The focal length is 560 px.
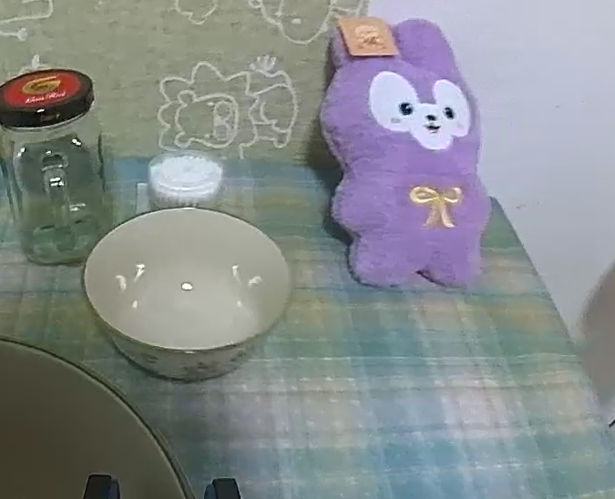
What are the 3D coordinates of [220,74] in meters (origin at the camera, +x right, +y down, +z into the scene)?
(-0.069, -0.157, 0.482)

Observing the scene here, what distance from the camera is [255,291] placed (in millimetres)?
362

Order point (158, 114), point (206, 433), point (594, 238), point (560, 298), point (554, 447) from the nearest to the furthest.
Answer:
1. point (206, 433)
2. point (554, 447)
3. point (158, 114)
4. point (594, 238)
5. point (560, 298)

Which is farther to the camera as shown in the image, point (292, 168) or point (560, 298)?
point (560, 298)

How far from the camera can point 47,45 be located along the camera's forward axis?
0.43 m

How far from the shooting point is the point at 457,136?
438 millimetres

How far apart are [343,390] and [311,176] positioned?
237 millimetres

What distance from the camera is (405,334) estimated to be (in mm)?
420

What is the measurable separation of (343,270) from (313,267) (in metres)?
0.03

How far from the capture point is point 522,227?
25.98 inches

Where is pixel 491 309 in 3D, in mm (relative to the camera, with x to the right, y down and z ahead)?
(159, 44, 461)

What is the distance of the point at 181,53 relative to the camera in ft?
1.51

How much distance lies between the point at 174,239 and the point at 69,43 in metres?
0.21

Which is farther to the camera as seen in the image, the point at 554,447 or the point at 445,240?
the point at 445,240

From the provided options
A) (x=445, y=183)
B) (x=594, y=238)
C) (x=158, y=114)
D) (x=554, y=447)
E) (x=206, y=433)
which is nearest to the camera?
(x=206, y=433)

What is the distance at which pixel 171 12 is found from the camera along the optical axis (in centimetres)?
43.5

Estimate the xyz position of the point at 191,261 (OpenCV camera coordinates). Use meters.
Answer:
(-0.078, 0.008, 0.374)

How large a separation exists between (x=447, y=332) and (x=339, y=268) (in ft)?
0.34

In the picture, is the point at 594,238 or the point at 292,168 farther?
the point at 594,238

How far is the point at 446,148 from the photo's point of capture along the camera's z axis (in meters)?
0.43

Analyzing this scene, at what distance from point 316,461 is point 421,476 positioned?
70 millimetres

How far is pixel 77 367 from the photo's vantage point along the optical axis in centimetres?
12.3

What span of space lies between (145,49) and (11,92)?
0.468 feet
